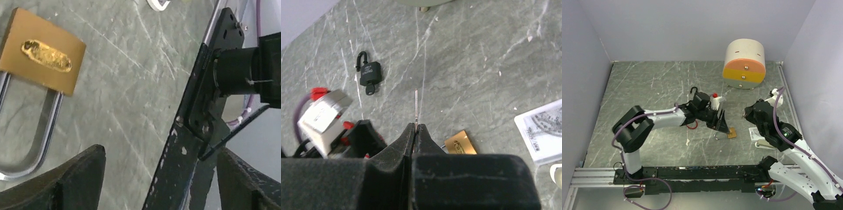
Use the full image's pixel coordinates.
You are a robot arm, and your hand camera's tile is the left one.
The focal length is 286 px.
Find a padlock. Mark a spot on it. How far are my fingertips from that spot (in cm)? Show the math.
Where the fingertips would meet: at (160, 151), depth ≈ 14.9 cm
Padlock: at (40, 52), depth ≈ 20.0 cm
Forward = object depth - fingertip depth = 20.0 - 14.9 = 5.1 cm
Right of the fingertips ≈ -8.7 cm
Down from the fingertips ≈ -6.4 cm
Straight-line distance = √(forward² + right² + down²) = √(5.1² + (-8.7)² + (-6.4)²) = 11.9 cm
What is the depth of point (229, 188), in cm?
11.6
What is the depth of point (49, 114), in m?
0.223
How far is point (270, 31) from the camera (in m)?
0.576
